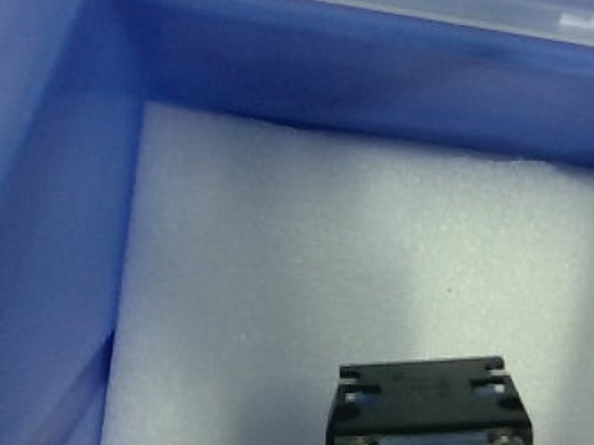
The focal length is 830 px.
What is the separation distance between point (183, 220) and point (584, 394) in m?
0.099

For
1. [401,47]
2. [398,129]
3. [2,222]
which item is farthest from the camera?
[398,129]

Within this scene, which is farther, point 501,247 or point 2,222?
point 501,247

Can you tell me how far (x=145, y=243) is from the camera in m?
0.180

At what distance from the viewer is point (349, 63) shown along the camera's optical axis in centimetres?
15.0

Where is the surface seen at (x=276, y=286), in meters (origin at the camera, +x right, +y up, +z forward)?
(-0.004, -0.014, 0.182)

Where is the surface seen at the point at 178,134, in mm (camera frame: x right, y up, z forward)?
(-25, 18, 176)

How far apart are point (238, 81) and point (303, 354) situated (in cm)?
6.3

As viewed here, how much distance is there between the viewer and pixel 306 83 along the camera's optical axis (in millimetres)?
160

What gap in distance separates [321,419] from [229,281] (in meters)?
0.038

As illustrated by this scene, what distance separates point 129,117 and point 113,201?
0.017m

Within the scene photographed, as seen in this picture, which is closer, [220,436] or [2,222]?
[2,222]

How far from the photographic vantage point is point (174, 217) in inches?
7.05

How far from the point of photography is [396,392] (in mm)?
162

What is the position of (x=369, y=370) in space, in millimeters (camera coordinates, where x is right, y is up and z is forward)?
(15, -31, 171)

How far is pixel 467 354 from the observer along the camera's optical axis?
0.186 m

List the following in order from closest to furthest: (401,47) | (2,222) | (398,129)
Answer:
(2,222) → (401,47) → (398,129)

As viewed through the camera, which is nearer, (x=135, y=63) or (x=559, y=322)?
(x=135, y=63)

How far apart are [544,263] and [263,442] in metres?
0.075

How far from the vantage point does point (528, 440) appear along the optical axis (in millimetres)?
148

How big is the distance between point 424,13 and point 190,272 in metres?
0.077

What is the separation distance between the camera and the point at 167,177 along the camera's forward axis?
0.582 ft

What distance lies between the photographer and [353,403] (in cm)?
16.0
